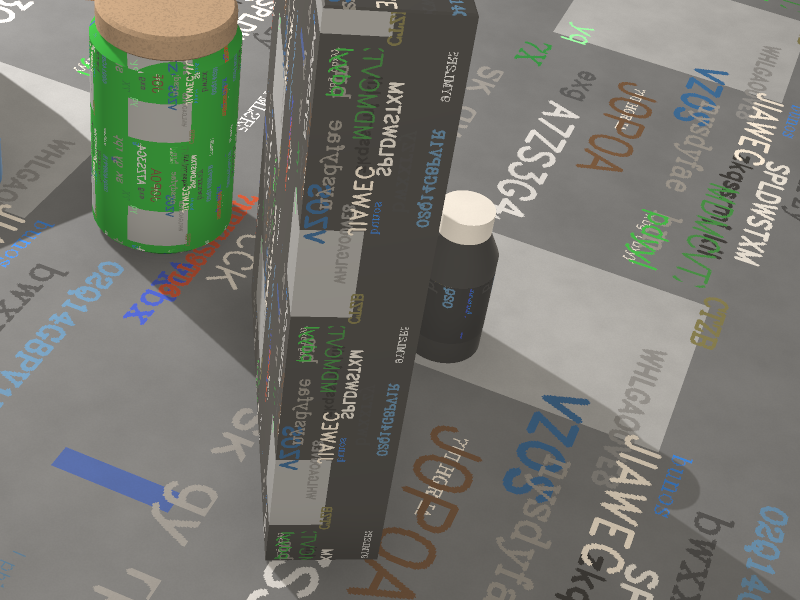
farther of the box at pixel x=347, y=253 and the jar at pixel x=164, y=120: jar
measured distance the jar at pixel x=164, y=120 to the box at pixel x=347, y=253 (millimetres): 247
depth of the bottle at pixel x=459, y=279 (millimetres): 745
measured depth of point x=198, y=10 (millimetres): 750
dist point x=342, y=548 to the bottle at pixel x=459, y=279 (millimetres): 161
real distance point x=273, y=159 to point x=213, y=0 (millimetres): 138
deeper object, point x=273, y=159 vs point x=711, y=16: point x=711, y=16
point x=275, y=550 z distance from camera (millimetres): 664
